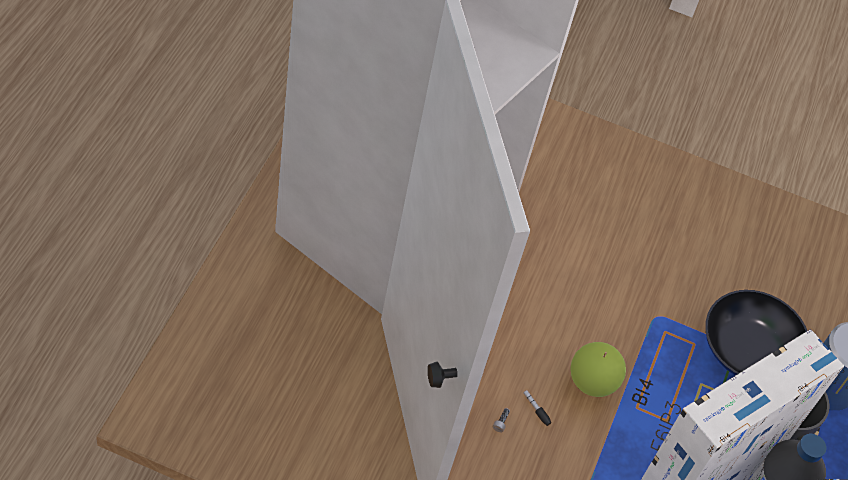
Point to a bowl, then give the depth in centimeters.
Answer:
[749, 328], 191.8 centimeters

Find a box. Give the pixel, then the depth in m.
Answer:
[747,415], 1.515 m

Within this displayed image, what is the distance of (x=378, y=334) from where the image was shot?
184.2cm

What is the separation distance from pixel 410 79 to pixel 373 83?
63 mm

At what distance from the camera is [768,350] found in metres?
1.90

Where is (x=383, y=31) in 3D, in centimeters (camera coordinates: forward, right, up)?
(148.2, -4.2, 21.7)

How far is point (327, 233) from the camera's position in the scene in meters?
1.82

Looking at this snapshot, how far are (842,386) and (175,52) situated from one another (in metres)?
1.75

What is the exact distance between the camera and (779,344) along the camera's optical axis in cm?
190.6

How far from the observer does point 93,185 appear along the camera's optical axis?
2845 millimetres

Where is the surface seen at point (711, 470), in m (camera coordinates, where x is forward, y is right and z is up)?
(1.563, 0.315, -0.253)

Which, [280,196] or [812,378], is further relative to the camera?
[280,196]

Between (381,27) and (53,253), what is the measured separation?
1.45m

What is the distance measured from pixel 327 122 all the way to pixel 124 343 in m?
1.13

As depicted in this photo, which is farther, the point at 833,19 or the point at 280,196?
the point at 833,19

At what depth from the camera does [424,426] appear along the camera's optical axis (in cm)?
166.0

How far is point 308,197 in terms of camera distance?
1.80 metres

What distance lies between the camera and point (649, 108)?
3.16 m
